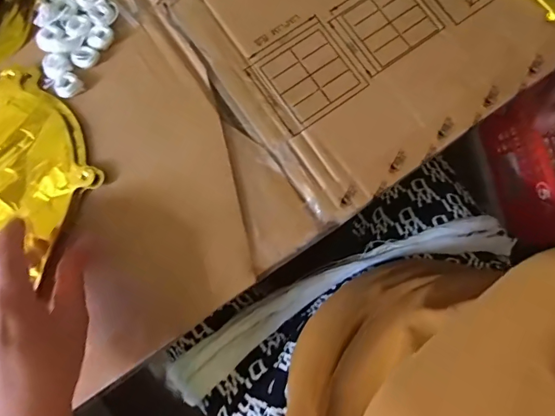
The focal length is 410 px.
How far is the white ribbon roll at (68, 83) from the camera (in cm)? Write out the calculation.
Edges: (56, 95), (79, 78)
Actual span ≈ 2.4 cm
Span in the image = sqrt((79 - 56)^2 + (95 - 78)^2) = 29 px
Distance from the camera = focal length * actual span / span in the image = 410 * 2.4 / 29 = 33.9 cm
